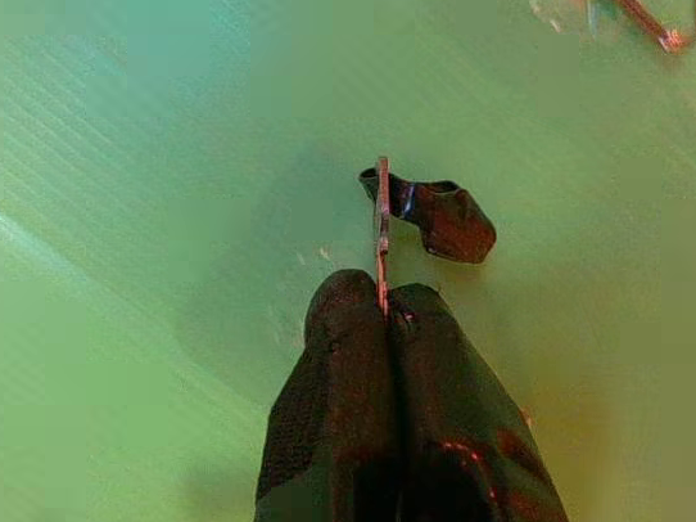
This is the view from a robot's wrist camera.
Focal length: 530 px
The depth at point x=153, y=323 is 4 inches.
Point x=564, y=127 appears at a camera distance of 4 inches.
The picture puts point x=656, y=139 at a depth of 4 inches.
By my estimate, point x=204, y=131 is 4 inches from the camera.
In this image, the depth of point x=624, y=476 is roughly 5 inches.
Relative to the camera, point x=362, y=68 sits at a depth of 4 inches.
